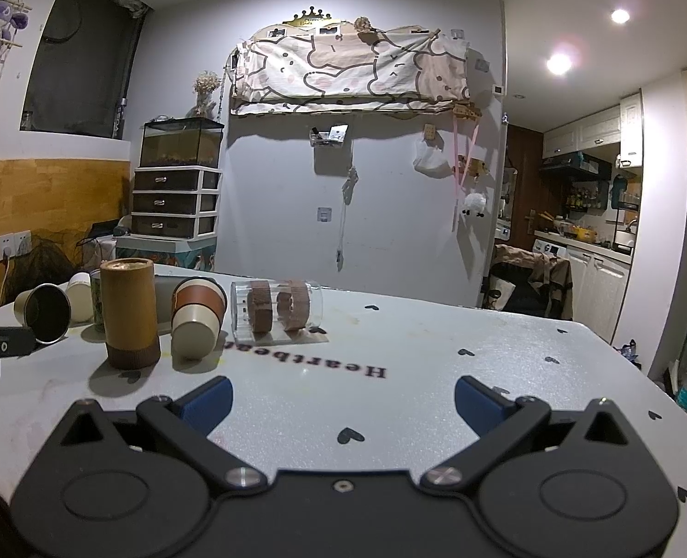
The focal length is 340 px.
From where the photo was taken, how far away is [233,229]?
1.419 meters

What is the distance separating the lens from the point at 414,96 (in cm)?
116.8

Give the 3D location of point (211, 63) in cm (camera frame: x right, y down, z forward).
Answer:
(-60.5, -99.9, 126.9)

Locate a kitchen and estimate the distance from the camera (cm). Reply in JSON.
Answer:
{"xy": [592, 232], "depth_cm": 237.0}

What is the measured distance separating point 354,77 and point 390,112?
0.204 metres

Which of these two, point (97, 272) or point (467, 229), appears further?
point (467, 229)

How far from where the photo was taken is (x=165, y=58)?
50.42 inches

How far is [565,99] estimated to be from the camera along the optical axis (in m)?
1.919

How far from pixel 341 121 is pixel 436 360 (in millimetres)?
1096

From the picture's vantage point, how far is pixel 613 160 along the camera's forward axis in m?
2.031

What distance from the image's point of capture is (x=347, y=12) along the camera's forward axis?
45.14 inches

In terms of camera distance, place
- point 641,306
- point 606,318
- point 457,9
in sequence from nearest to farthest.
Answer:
point 457,9, point 641,306, point 606,318

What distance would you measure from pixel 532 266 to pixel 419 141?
28.03 inches

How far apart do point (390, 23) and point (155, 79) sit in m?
1.145

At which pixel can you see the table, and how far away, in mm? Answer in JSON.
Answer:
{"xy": [477, 365], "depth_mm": 458}

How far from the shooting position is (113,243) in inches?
46.19

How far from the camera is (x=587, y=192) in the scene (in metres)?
2.606

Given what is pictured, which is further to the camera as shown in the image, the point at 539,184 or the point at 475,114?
the point at 539,184

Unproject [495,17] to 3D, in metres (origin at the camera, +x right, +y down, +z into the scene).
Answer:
(0.653, -1.151, 1.053)
